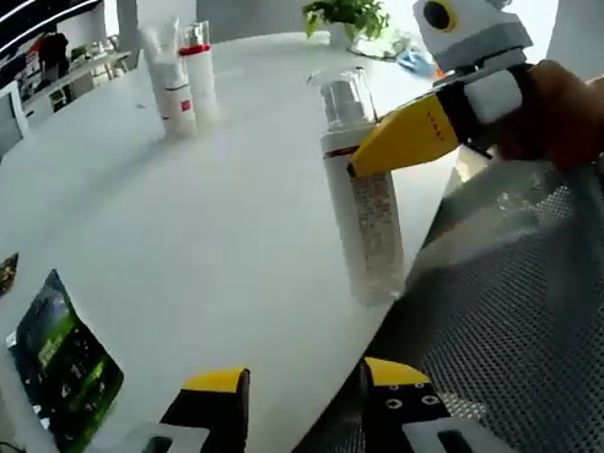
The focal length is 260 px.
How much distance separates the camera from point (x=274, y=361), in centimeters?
It's about 16 centimeters away.
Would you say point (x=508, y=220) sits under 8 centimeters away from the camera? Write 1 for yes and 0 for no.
0
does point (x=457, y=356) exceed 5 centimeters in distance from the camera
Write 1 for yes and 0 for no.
1
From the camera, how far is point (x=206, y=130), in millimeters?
352 millimeters from the camera.
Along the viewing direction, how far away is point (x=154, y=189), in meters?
About 0.26 meters.
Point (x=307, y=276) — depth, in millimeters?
It's roughly 201 millimeters from the lens.
